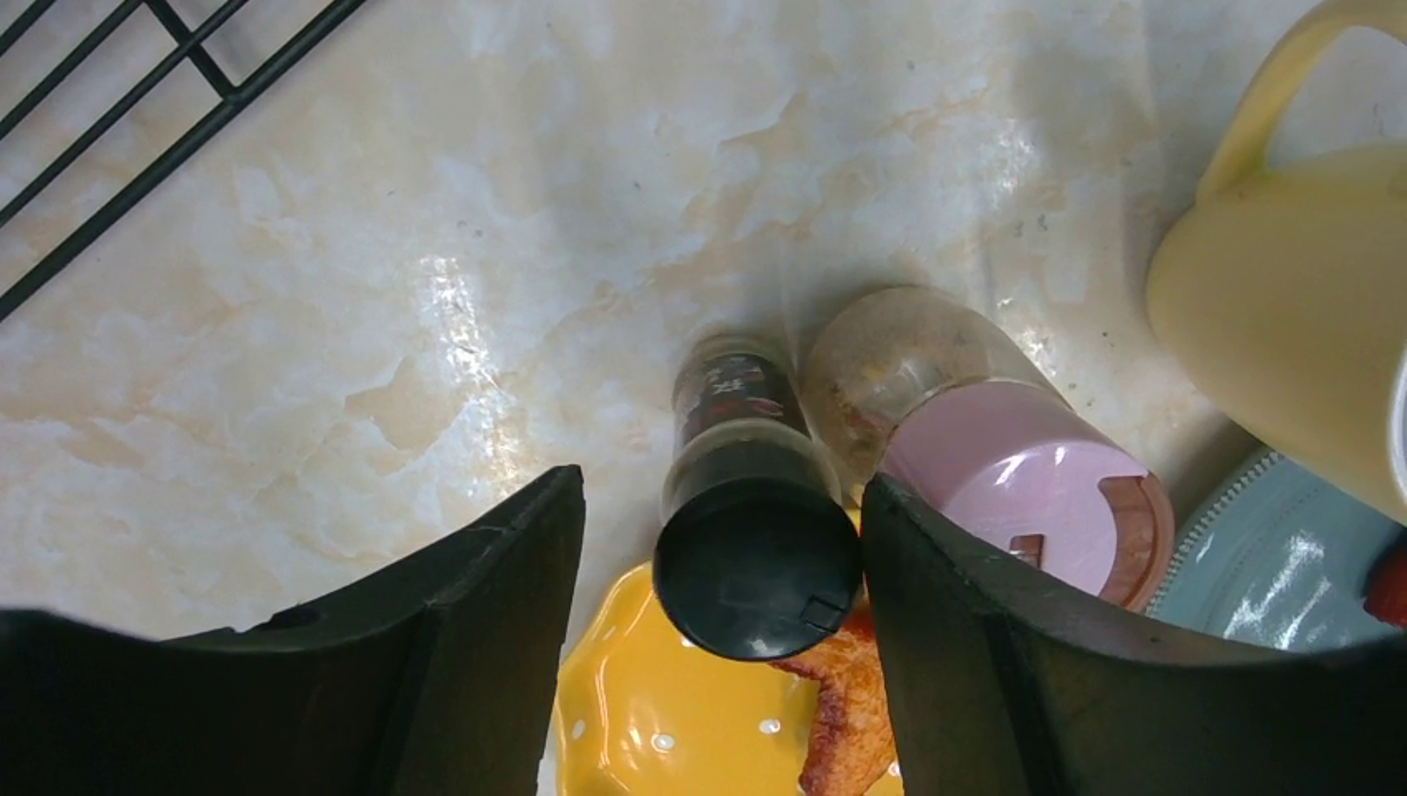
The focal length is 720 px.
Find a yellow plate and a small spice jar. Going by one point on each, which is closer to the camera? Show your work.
Yellow plate: pixel (681, 722), depth ≈ 26.7 cm
Small spice jar: pixel (759, 543), depth ≈ 12.3 cm
Depths: 12.3 < 26.7
Closer to the camera: small spice jar
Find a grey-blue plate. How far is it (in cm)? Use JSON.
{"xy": [1281, 543], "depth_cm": 23.4}
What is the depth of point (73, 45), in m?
0.206
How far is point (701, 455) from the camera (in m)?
0.140
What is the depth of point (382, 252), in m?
0.224
